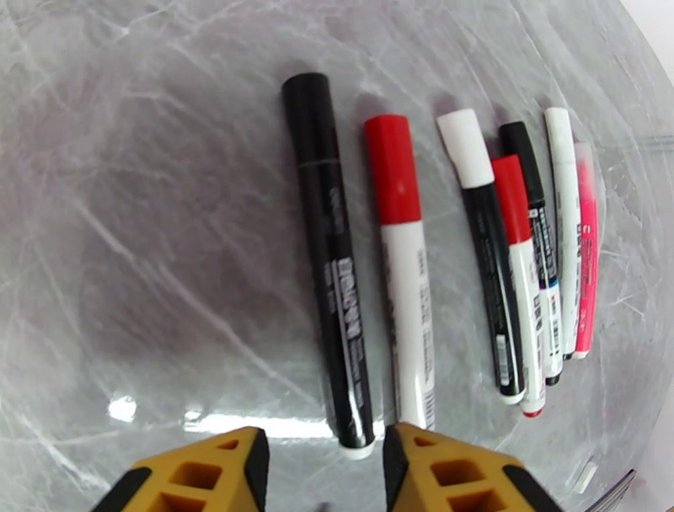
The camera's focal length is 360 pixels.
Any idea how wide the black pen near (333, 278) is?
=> 1.4 cm
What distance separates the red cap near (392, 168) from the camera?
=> 11.5 cm, roughly.
